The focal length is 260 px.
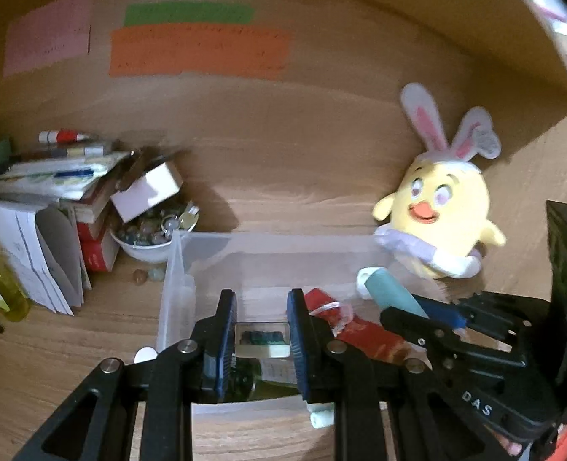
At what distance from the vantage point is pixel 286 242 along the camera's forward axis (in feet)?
0.846

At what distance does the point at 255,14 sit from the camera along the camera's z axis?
0.213 metres

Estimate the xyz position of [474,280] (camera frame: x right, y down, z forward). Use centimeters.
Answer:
(32.8, 8.3, 34.8)

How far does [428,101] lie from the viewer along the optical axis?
0.289m

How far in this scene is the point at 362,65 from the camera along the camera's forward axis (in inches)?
10.80

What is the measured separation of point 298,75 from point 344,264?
0.232 metres

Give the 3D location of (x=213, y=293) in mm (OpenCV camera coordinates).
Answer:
(-76, 69, 271)

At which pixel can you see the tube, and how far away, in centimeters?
[390,292], 17.3 centimeters

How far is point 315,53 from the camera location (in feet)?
0.844

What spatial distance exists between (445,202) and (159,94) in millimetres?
369

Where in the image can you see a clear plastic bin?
(174, 267)

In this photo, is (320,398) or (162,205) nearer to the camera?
(320,398)

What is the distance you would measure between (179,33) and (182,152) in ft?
0.489

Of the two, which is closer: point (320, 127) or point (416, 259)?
point (416, 259)

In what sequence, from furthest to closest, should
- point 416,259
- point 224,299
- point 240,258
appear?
point 416,259, point 240,258, point 224,299

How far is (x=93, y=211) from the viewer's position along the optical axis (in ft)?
0.664

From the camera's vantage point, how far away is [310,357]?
77 millimetres

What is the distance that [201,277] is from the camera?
0.869 ft

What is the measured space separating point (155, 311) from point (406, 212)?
0.336 meters
